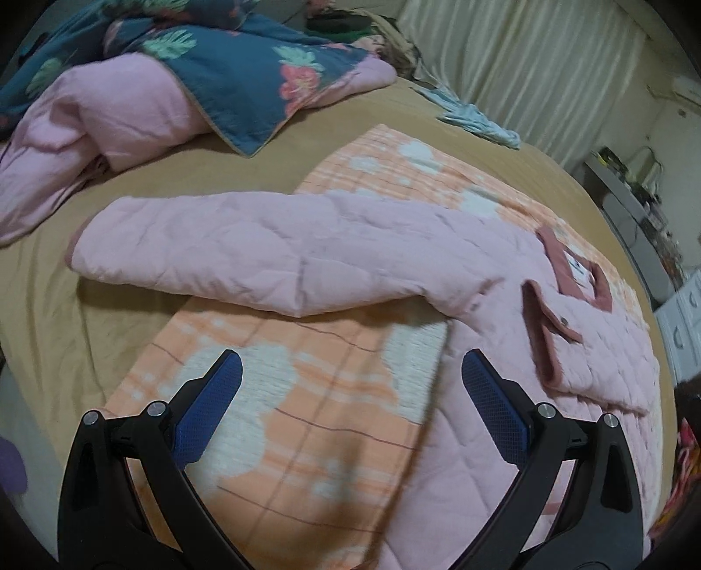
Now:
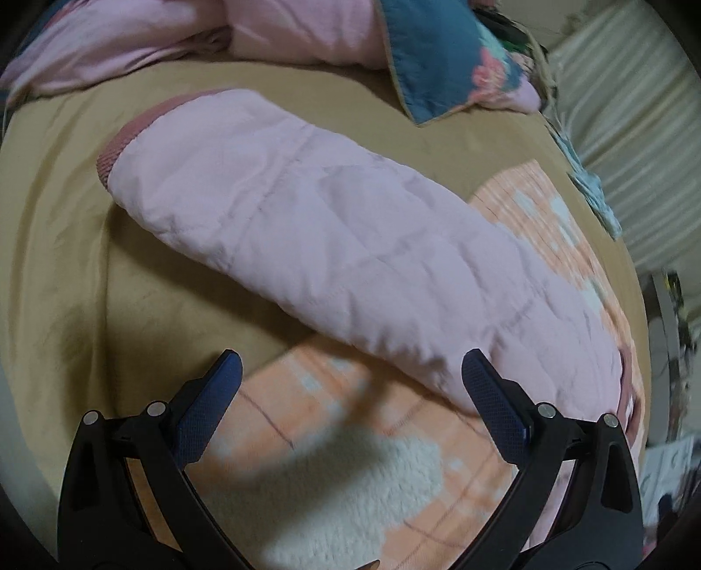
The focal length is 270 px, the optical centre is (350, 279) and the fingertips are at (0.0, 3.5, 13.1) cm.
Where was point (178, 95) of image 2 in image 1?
[91, 214]
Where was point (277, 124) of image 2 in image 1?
[141, 210]
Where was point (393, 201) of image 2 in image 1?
[203, 219]
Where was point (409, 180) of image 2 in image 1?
[225, 201]
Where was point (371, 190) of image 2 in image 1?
[189, 220]
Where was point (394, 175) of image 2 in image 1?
[213, 203]
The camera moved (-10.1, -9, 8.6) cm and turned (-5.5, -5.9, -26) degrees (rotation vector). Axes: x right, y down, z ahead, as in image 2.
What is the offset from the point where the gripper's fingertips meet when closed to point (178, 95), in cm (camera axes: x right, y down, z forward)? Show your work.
In image 1: (91, 214)
Lens distortion: too large to triangulate
Estimated depth ~ 16.4 cm
Right of the camera ~ -15.5 cm
Down from the camera ~ -16.6 cm
From the fingertips = (right, down, depth) - fingertips = (-15.5, -16.6, 16.4) - (0.0, 3.5, 13.1) = (-15.5, -20.1, 3.3) cm
Between the fingers? no
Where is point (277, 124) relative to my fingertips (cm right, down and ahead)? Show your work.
In image 1: (141, 210)
Lens distortion: too large to triangulate
Estimated depth ~ 14.8 cm
Right of the camera ~ -4.6 cm
Down from the camera ~ -9.9 cm
From the fingertips = (right, down, depth) - fingertips = (-4.6, -9.9, 14.8) - (0.0, 3.5, 13.1) = (-4.6, -13.4, 1.7) cm
Between the fingers? no
